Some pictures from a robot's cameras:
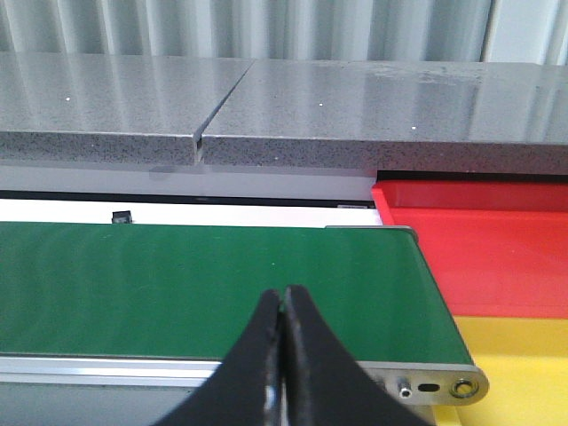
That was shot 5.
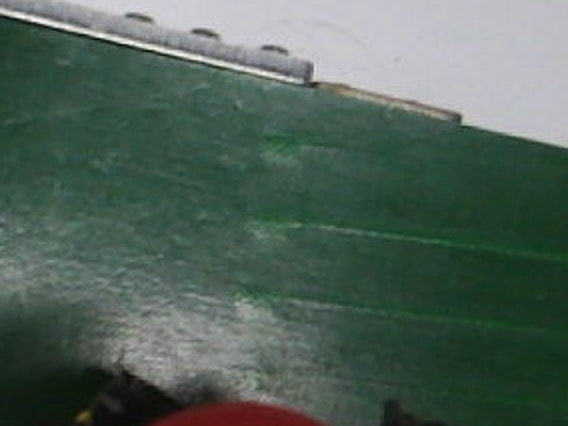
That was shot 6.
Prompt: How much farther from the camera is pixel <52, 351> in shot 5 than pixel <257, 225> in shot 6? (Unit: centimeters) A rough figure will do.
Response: 6 cm

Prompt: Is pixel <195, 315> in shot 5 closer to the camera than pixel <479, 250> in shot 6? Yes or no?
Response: no

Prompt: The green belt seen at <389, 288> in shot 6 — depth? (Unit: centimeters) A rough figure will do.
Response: 20 cm

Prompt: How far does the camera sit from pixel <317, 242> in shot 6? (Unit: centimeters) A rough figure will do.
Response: 19 cm

